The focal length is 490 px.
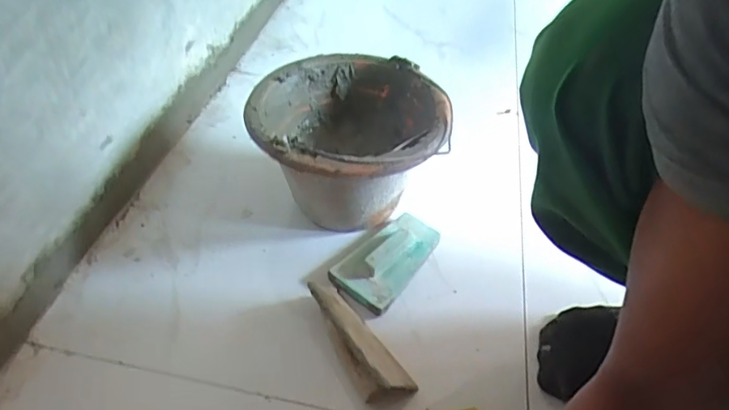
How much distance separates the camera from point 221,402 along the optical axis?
0.511 meters

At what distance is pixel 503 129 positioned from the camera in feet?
3.133

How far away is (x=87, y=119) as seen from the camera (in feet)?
1.958

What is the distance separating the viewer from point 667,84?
22.2 centimetres

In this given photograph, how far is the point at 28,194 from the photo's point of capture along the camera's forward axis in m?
0.537

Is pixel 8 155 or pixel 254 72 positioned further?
pixel 254 72

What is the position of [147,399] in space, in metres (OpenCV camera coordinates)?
(-0.224, 0.200, 0.509)

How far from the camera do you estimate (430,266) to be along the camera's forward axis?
0.656 meters

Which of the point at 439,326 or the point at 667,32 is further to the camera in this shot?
the point at 439,326

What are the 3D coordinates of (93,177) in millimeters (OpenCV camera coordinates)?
(-347, -36, 634)

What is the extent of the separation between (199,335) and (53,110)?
11.72 inches

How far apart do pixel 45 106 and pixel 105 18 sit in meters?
0.144

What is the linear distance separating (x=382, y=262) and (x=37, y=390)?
0.394 metres

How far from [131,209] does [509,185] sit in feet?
2.266

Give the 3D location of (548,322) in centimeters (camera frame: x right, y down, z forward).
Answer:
(22.3, 14.2, 59.8)

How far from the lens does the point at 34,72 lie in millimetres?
510

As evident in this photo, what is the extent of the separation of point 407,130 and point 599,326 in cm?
35.5

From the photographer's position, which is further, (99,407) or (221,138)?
(221,138)

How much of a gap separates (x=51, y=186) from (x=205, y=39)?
0.382 metres

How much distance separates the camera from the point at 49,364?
53.5 cm

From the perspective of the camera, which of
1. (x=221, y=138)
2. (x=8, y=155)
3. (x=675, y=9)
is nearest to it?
(x=675, y=9)

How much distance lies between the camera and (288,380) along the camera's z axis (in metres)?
0.524

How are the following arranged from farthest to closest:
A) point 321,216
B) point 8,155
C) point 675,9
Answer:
1. point 321,216
2. point 8,155
3. point 675,9
